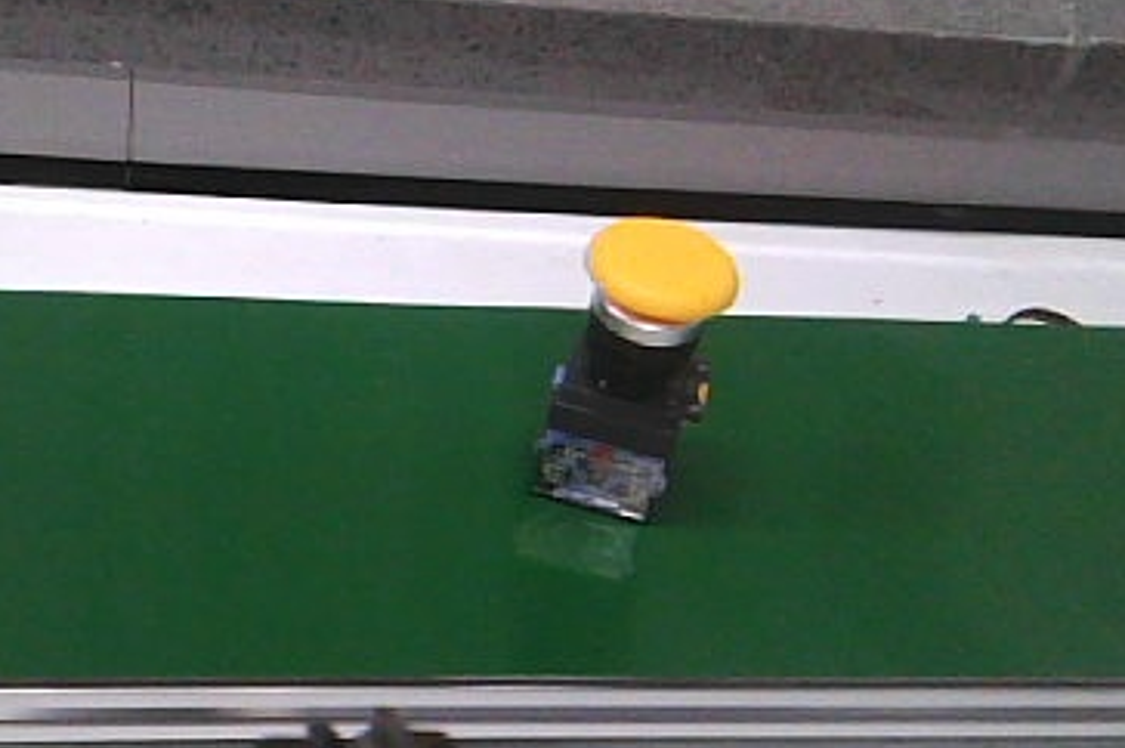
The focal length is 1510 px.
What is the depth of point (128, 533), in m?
0.387
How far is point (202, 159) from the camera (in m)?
0.621
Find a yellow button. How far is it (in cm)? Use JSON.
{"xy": [666, 273], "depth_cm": 36.6}
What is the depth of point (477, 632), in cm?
37.5
